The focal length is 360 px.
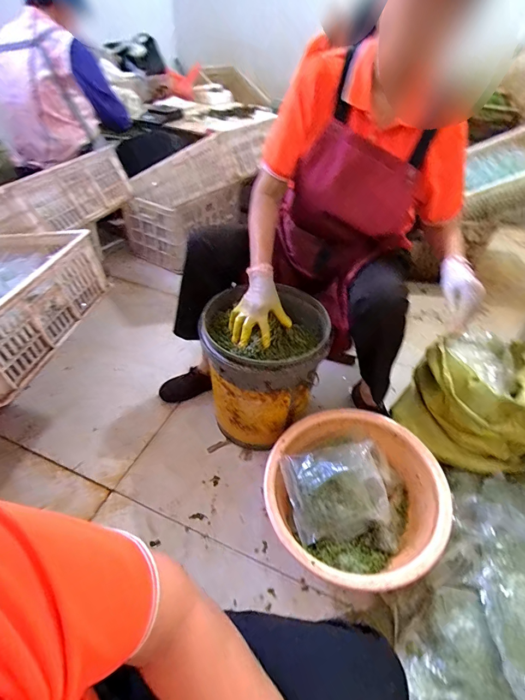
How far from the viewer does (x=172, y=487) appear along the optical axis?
928 mm

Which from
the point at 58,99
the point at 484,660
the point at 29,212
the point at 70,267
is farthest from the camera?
the point at 58,99

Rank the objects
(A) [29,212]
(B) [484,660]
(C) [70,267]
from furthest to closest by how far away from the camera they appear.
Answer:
(A) [29,212], (C) [70,267], (B) [484,660]

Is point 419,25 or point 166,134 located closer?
point 419,25

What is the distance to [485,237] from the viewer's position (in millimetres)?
1664

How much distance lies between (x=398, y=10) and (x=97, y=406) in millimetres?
1165

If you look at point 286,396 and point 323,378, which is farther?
point 323,378

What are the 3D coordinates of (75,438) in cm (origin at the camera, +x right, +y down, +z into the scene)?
(-53.1, 25.0, 102.5)

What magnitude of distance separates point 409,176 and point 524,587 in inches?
34.20

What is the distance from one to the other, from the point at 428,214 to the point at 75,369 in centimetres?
115.6

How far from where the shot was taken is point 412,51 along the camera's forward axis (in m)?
0.683

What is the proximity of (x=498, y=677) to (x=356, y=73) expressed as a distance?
1169mm

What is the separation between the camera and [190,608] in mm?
300

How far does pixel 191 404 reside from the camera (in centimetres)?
113.1

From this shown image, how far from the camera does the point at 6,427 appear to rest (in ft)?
3.343

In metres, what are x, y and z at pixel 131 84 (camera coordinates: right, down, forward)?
(-0.766, -1.546, 2.106)

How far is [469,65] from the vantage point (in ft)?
2.280

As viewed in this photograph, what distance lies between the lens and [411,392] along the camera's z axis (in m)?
1.058

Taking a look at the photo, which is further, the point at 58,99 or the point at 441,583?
the point at 58,99

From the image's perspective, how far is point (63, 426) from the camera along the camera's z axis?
1.062 meters

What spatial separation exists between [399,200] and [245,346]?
0.517 m

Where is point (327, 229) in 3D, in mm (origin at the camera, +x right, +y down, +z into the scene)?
(170, -316, 947)

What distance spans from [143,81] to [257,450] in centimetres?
231.8
